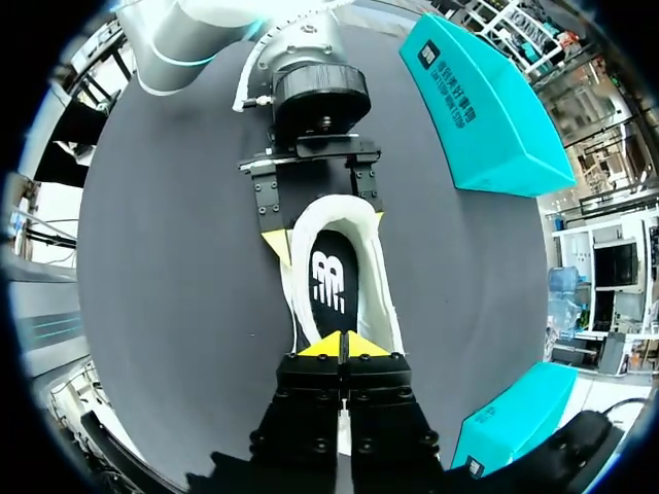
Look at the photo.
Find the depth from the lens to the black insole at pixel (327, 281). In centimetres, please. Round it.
approx. 20 centimetres
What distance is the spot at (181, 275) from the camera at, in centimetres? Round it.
approx. 20 centimetres
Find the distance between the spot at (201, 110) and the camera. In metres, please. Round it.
approx. 0.22 metres
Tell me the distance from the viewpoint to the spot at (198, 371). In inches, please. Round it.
approx. 7 inches
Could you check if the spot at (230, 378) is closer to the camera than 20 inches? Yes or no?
yes
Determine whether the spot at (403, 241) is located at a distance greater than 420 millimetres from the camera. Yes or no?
no
